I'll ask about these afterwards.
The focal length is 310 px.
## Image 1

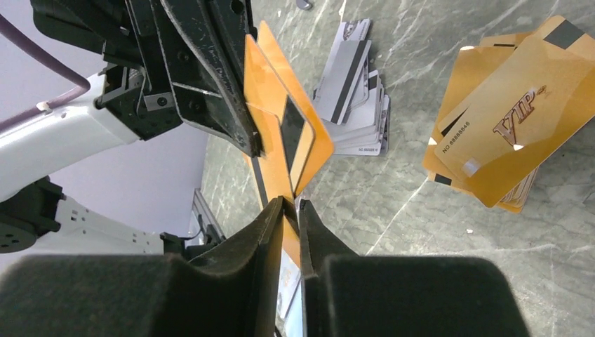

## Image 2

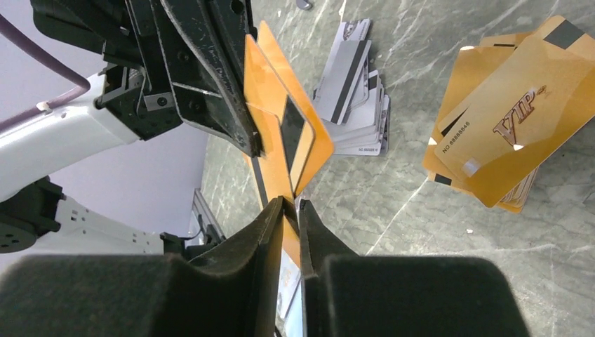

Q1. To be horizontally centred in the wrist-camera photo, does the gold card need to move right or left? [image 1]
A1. left

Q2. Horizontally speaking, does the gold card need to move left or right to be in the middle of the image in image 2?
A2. left

